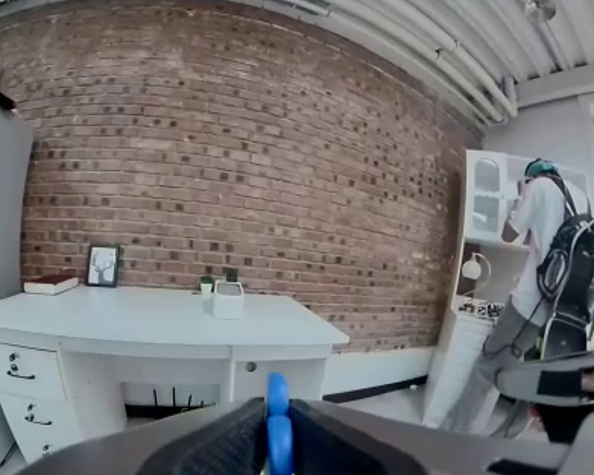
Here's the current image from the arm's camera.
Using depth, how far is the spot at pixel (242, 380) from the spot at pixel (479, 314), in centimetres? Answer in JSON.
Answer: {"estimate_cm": 157}
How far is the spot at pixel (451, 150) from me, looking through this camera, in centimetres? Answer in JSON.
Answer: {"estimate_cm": 191}
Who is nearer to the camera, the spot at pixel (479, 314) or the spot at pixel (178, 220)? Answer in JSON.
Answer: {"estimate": "spot at pixel (178, 220)"}
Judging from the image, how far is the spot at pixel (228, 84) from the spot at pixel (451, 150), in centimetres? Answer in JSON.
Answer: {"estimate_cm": 189}
